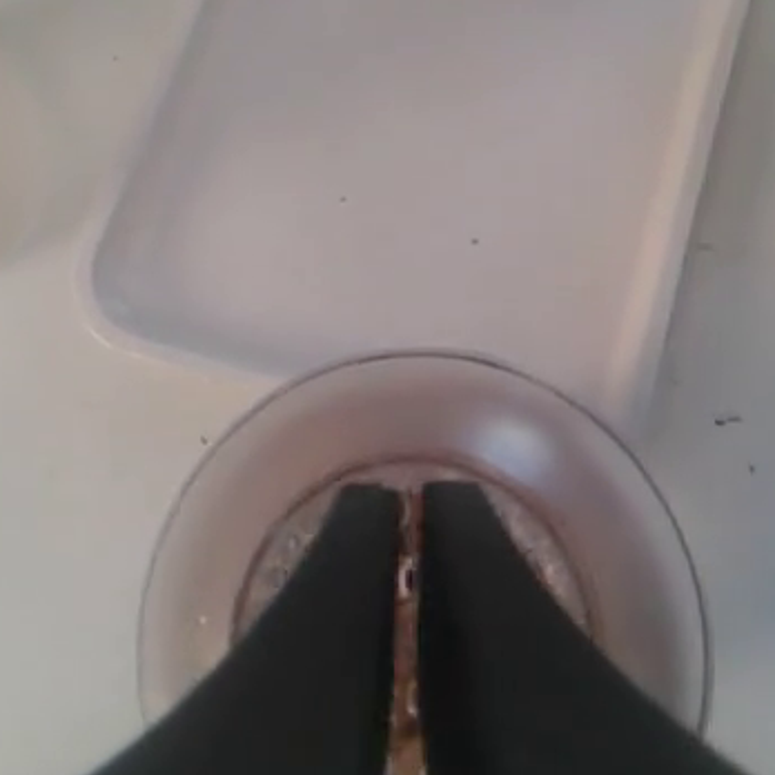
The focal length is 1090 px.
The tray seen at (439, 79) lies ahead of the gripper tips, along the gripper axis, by 258mm.
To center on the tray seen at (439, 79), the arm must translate right.
